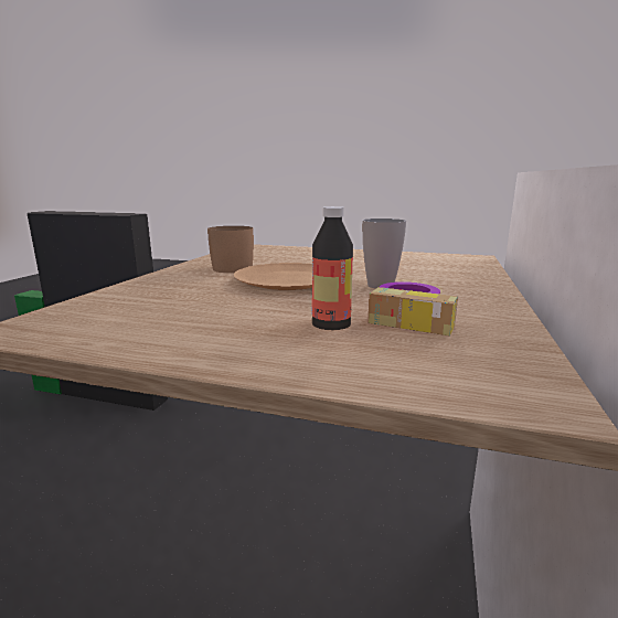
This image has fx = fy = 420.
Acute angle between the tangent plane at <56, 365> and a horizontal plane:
89 degrees
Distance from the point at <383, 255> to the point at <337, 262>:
0.260 m
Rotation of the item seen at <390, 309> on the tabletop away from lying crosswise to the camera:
27 degrees
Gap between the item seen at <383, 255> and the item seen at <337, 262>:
0.197 m
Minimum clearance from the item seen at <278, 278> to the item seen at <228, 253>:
0.028 m
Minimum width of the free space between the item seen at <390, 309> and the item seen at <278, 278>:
0.171 m
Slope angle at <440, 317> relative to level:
90 degrees
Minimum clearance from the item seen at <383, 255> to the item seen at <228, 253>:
0.288 m
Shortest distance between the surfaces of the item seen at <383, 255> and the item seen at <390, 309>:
0.169 m
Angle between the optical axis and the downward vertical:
73 degrees
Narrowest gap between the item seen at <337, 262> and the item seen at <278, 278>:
0.147 m
